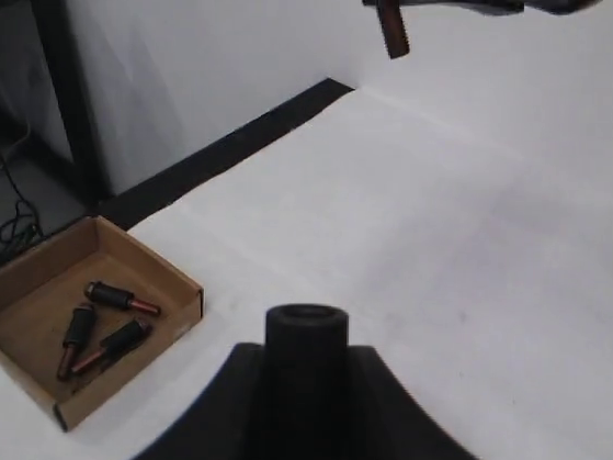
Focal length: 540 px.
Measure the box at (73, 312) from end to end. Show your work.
True size ~ 15.7 cm
Edges: (6, 370), (148, 248)
Size in pixels = sqrt((148 - 6)**2 + (370 - 248)**2) = 187 px
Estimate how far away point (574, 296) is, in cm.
56.3
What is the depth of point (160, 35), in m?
1.121
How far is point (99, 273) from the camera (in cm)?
54.9
